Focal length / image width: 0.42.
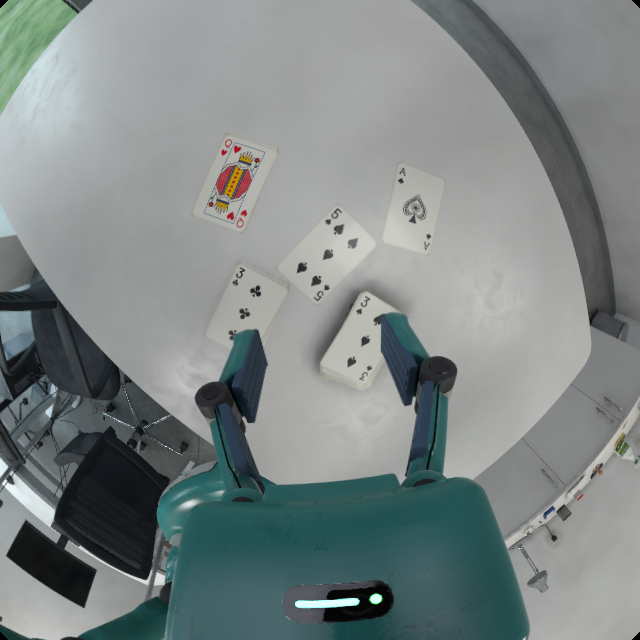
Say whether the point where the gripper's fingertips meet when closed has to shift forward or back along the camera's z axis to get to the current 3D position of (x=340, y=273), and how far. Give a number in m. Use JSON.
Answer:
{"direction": "forward", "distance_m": 0.126}

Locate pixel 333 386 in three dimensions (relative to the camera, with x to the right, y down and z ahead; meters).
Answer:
(0.016, 0.076, 0.303)

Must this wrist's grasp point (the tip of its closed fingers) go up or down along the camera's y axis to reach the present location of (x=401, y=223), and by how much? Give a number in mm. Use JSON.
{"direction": "up", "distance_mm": 113}

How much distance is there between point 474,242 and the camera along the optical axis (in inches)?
10.45

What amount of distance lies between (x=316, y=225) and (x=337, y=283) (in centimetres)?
6.1

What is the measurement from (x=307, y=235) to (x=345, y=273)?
0.05 meters

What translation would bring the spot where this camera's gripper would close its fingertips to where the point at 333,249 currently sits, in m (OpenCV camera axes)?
(0.012, -0.084, 0.118)

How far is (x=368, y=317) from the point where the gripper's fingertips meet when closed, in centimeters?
13.5

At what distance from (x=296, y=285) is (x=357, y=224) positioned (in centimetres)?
8.4

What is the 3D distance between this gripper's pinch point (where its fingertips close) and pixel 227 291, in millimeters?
157

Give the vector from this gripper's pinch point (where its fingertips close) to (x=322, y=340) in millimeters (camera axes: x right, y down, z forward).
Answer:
(1, 6, 147)

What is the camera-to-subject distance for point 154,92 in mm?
174

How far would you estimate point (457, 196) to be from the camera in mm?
247

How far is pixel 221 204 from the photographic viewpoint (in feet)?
0.74

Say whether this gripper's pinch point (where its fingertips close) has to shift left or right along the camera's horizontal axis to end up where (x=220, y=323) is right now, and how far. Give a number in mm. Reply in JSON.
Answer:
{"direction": "left", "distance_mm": 103}

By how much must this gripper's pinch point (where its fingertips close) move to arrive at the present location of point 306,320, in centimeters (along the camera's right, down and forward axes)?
(-1.5, -1.6, 13.8)

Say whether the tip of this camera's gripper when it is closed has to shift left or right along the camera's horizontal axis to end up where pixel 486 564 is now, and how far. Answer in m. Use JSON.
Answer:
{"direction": "right", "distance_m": 0.029}

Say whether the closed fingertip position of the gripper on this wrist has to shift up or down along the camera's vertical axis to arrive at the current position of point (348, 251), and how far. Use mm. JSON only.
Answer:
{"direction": "up", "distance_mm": 83}

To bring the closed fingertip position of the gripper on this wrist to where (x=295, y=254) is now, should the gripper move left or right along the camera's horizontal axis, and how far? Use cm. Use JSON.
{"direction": "left", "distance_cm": 2.5}

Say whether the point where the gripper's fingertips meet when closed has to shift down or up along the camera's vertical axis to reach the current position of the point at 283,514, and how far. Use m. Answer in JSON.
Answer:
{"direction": "down", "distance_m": 0.024}
